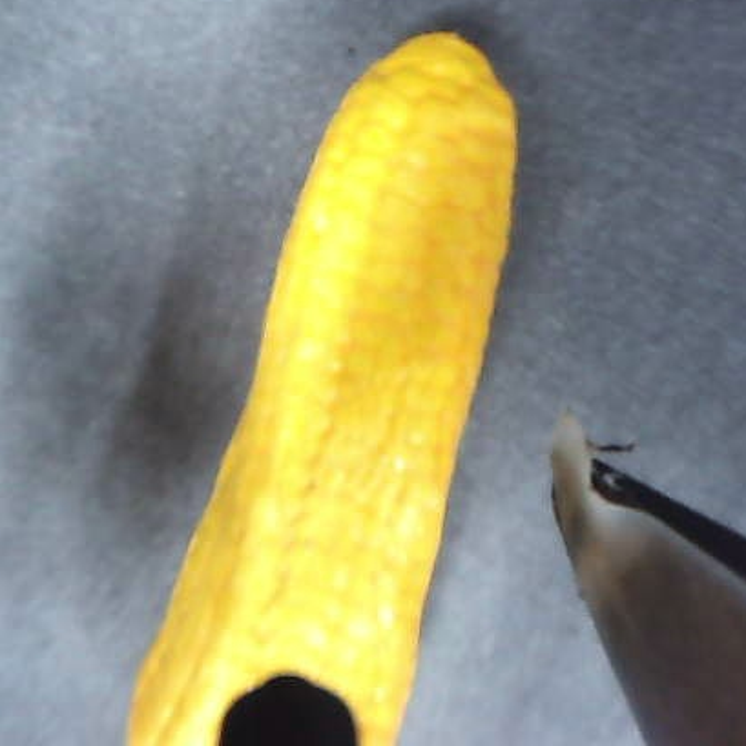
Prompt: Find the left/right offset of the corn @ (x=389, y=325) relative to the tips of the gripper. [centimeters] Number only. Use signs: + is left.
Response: -1.6

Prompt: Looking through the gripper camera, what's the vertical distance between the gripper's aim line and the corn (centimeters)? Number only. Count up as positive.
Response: 2.8

